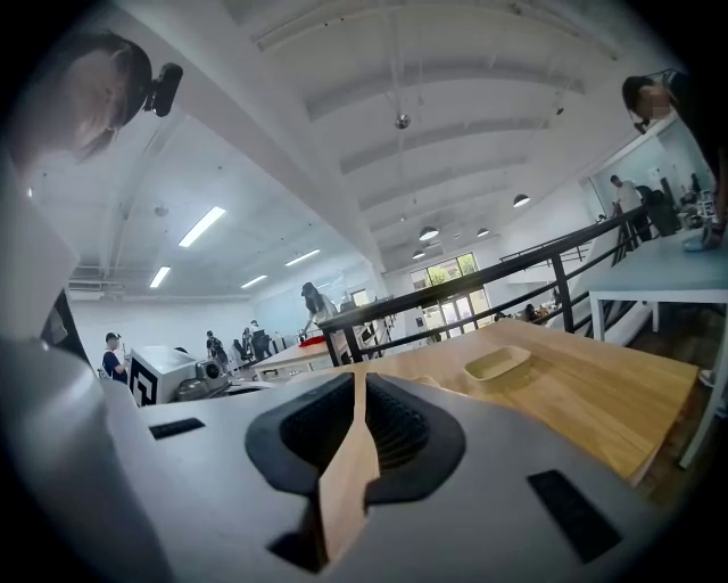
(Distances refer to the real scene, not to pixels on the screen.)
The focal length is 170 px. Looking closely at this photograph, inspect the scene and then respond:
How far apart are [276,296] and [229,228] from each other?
121.11 inches

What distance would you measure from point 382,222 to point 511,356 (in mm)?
5804

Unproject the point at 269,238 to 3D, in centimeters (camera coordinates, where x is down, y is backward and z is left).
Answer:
(-144.3, -453.5, 268.4)

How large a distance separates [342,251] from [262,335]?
374.3 centimetres

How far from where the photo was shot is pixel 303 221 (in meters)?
4.464

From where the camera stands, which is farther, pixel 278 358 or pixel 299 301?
pixel 299 301

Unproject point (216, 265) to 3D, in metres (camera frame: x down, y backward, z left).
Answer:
(-0.704, -4.446, 4.562)

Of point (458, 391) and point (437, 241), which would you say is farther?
point (437, 241)

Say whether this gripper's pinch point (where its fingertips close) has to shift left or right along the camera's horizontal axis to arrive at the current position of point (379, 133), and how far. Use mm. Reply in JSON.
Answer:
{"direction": "right", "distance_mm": 331}

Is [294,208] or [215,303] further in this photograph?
[215,303]

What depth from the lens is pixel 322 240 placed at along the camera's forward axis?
18.949ft

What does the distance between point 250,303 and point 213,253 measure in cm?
288.4

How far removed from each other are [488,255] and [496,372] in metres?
8.046

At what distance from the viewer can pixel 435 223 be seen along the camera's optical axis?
6.401m

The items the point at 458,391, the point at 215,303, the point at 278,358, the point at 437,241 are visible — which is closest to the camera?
the point at 458,391

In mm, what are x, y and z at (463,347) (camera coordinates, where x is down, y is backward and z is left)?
(242, -617, -415)

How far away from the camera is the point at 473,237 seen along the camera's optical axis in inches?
253.82

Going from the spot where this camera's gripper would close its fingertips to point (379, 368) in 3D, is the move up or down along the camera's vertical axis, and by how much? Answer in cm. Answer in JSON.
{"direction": "down", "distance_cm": 30.5}

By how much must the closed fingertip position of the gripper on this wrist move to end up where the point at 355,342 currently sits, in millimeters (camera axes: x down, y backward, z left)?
(273, -903, 29)

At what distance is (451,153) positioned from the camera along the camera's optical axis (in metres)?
3.174

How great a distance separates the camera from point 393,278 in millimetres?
7262

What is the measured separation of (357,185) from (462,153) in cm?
274.7

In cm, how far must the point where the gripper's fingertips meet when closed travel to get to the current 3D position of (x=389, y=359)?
75.8

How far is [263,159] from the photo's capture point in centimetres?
92.1

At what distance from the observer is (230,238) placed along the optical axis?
372.7 cm

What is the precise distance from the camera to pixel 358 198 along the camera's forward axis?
4178mm

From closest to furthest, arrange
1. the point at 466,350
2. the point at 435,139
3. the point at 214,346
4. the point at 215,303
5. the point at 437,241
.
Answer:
1. the point at 466,350
2. the point at 435,139
3. the point at 214,346
4. the point at 215,303
5. the point at 437,241
